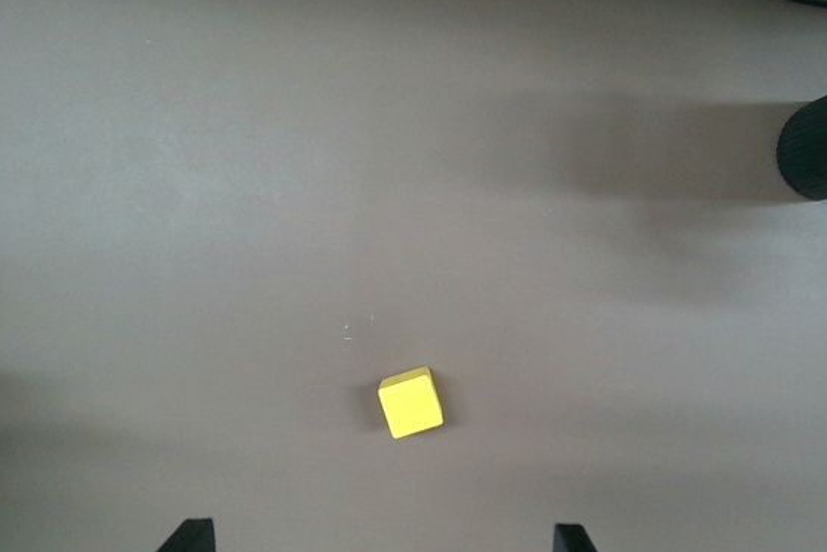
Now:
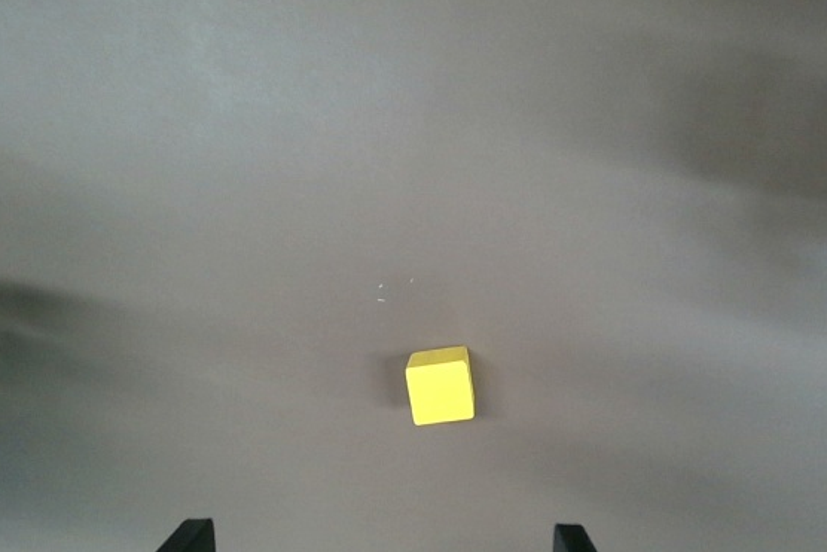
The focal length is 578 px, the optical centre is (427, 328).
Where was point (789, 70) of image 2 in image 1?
[642, 104]
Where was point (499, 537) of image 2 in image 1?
[485, 535]
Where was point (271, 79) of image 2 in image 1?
[230, 169]
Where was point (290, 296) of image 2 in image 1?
[269, 348]
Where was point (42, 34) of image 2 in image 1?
[31, 161]
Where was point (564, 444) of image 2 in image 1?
[526, 438]
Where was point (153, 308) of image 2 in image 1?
[149, 378]
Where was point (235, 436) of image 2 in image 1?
[235, 483]
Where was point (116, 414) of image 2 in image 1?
[123, 481]
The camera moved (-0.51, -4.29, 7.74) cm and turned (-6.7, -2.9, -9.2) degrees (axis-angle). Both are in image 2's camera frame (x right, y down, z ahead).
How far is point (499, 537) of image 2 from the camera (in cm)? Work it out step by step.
Match in image 1: (485, 535)
Lens distortion: small
Corrected for the turn = (485, 535) rotated by (6.7, 2.9, 9.2) degrees = (484, 471)
Shift in y = 471 - 537 = -66 px
Pixels from centre = 471 - 328 = 143 px
Depth = (focal length * move down - pixels from centre * move ahead) / shift = (578 * (-4.29) - 143 * 7.74) / (-66) = (-2479.62 - 1106.82) / (-66) = -3586.44 / (-66) = 54.3 cm
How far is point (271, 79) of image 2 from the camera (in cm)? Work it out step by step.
Match in image 1: (230, 169)
Lens distortion: small
Corrected for the turn = (230, 169) rotated by (6.7, 2.9, 9.2) degrees = (288, 68)
Shift in x = 288 - 271 = 17 px
Pixels from centre = 288 - 427 = -139 px
Depth = (focal length * move right - pixels from centre * move ahead) / shift = (578 * (-0.51) - (-139) * 7.74) / 17 = (-294.78 - (-1075.86)) / 17 = 781.08 / 17 = 45.9 cm
